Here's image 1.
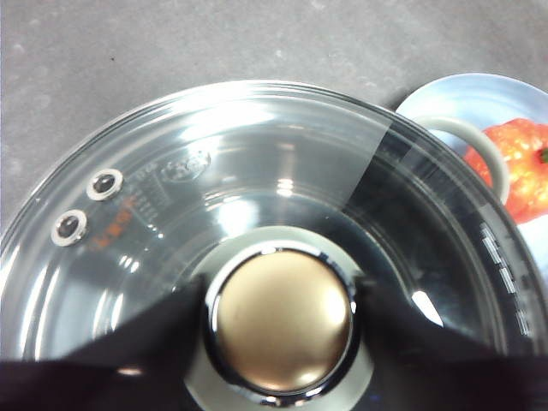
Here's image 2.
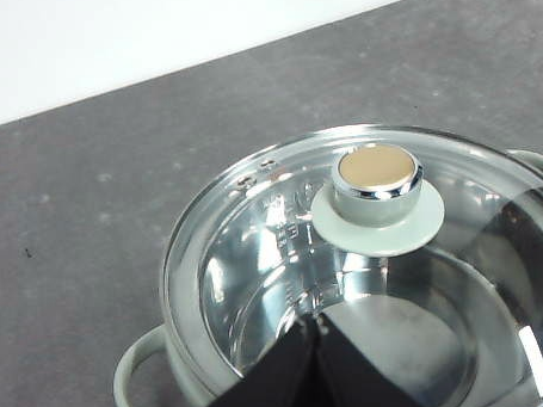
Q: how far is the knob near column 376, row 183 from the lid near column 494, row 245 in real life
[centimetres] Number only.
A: 12.5
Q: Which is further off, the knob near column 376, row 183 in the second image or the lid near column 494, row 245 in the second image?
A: lid
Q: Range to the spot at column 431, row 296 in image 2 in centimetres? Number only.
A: 39.7
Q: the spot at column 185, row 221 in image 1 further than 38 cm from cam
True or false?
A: False
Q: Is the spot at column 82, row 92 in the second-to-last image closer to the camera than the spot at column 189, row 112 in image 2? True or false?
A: True
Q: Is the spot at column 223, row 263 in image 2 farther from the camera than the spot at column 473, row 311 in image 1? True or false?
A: True
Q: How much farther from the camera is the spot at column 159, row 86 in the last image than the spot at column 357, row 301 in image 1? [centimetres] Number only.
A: 65.4
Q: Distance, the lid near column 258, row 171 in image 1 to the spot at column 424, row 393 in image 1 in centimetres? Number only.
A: 14.1
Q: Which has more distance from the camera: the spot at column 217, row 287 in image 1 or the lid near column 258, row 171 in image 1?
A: lid near column 258, row 171 in image 1
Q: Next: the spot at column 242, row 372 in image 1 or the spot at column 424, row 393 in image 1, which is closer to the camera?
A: spot at column 424, row 393 in image 1
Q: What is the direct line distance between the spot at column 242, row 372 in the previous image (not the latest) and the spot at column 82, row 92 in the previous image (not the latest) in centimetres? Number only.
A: 34.3
